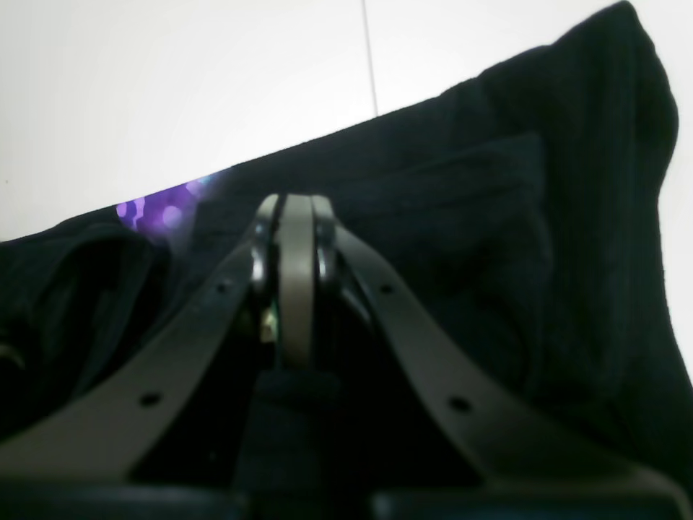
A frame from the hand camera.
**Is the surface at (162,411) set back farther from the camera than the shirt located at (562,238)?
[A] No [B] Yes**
A

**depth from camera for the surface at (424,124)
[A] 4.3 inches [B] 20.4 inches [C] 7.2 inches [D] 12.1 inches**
C

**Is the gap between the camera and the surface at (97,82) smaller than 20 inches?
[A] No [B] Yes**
B

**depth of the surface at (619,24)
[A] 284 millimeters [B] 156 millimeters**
B

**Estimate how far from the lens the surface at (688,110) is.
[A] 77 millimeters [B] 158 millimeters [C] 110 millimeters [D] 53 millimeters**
B

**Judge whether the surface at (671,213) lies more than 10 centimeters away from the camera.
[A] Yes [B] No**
A

